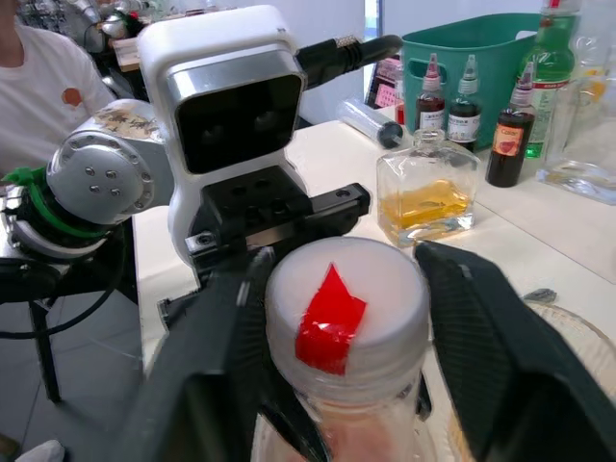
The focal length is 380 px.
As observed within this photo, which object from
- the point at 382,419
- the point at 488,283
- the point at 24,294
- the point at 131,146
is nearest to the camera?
the point at 488,283

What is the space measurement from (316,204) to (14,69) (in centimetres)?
104.1

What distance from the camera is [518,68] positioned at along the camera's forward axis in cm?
50.1

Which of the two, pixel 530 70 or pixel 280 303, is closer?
pixel 280 303

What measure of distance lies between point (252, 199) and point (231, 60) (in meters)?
0.047

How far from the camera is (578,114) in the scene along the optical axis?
419mm

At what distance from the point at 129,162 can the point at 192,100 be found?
0.134 m

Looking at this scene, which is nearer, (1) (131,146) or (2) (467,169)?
(1) (131,146)

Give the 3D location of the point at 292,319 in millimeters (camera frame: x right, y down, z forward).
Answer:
(-4, 20, 84)

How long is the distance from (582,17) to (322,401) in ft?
1.843

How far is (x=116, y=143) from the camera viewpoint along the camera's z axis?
0.683 feet

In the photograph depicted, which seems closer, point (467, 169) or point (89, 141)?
point (89, 141)

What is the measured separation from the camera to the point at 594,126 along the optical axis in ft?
1.359

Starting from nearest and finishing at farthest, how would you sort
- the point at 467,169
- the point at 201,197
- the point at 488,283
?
the point at 488,283, the point at 201,197, the point at 467,169

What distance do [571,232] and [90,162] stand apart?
1.459ft

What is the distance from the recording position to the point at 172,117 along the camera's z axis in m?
0.104

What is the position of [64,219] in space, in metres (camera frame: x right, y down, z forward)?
(-0.154, -0.006, 0.234)

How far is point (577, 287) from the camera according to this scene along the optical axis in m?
0.332

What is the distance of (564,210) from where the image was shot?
1.404ft

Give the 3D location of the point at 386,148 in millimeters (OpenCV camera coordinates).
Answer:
(124, -128, 599)

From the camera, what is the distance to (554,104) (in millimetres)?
428

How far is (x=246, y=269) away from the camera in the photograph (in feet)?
0.255

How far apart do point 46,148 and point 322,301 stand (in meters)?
1.071
